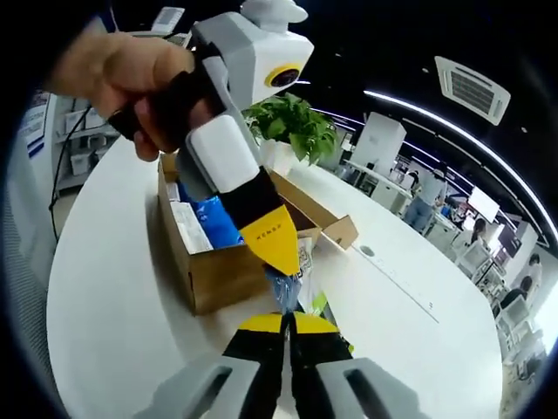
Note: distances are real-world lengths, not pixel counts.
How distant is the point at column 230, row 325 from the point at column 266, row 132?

59.2cm

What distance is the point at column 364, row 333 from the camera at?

20.5cm

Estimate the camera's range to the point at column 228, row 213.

8.1cm

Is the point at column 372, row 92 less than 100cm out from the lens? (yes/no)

no

